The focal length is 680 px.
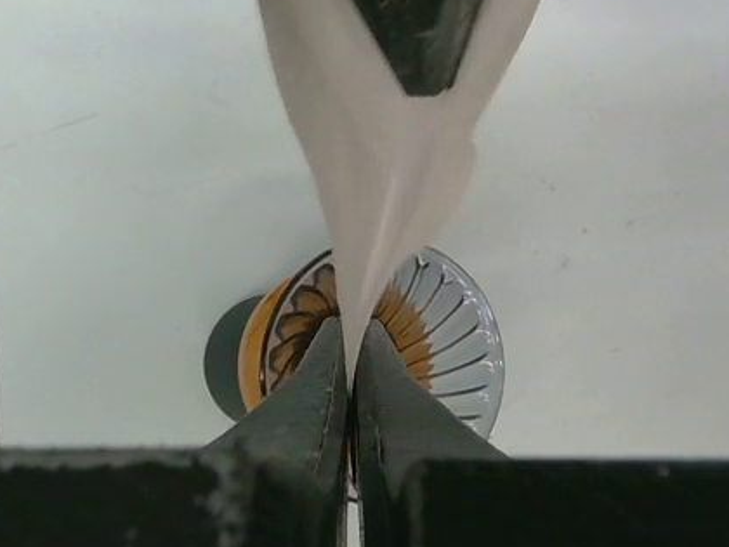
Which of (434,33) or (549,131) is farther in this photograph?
(549,131)

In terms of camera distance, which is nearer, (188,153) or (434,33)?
(434,33)

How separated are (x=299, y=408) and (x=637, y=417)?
1.801ft

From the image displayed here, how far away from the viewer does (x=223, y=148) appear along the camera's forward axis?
46.8 centimetres

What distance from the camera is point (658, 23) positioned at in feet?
2.080

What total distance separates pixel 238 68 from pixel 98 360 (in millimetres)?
222

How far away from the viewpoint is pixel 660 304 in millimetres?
598

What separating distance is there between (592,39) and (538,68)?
71mm

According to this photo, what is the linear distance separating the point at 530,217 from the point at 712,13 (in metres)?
0.316

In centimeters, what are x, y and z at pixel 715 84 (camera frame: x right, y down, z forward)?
(34.2, -18.4, 65.3)

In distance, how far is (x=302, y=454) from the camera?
7.8 cm

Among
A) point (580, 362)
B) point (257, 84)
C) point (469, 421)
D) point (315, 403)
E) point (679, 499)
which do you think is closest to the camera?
point (679, 499)

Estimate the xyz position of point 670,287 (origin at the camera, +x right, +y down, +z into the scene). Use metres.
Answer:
(0.272, 0.012, 0.604)

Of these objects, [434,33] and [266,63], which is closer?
[434,33]

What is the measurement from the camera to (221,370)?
446 millimetres

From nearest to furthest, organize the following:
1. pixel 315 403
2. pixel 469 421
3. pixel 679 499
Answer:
1. pixel 679 499
2. pixel 315 403
3. pixel 469 421

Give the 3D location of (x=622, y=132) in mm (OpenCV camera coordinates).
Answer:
(230, -126, 602)

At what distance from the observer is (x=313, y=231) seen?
48.6 cm

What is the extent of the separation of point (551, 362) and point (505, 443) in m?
0.076

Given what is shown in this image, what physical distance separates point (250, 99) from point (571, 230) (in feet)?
0.933

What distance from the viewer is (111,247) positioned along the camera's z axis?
435 mm

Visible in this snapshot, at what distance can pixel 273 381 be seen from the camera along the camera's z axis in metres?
0.270

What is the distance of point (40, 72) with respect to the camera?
1.408 feet
